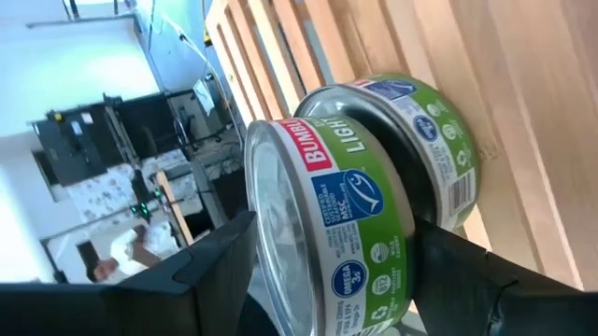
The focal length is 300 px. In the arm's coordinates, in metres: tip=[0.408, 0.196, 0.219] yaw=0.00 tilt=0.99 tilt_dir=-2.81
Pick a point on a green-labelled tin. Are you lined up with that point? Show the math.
Green-labelled tin: pixel (326, 232)
Going straight down, the gripper lands at: (329, 223)
Error right in the picture ≈ 0.018 m
Error up in the picture ≈ 0.022 m, after correcting for the viewing angle (in raw pixels, the point is below the landing spot)
Picture right, in the arm's axes = (cos(yaw), sin(yaw)) = (cos(0.00), sin(0.00)) = (1.000, 0.000)
Picture up, in the arm's axes = (-sin(yaw), cos(yaw)) = (0.000, 1.000)
Move = error right · picture right + error up · picture up = 0.018 · (1.000, 0.000) + 0.022 · (0.000, 1.000) = (0.018, 0.022) m
Target = tip + move = (0.408, 0.196) + (0.018, 0.022) = (0.426, 0.218) m
Distance to move = √(0.018² + 0.022²) = 0.028 m
Lined up (within 0.02 m)? 0.028 ≥ 0.02, so no
